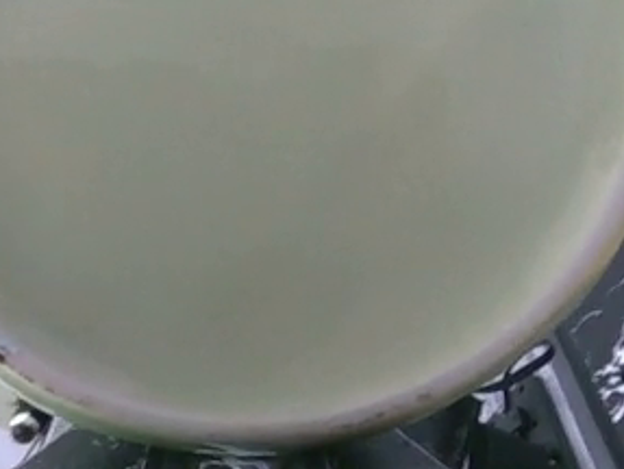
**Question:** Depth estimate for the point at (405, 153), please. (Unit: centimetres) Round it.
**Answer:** About 8 cm

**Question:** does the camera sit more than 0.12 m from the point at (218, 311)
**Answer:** No

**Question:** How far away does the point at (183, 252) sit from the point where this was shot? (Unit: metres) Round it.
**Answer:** About 0.08 m

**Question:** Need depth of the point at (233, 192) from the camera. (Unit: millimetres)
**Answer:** About 76 mm

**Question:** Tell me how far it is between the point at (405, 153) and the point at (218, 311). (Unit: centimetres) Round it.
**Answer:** About 2 cm

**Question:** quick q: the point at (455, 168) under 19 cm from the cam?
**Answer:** Yes

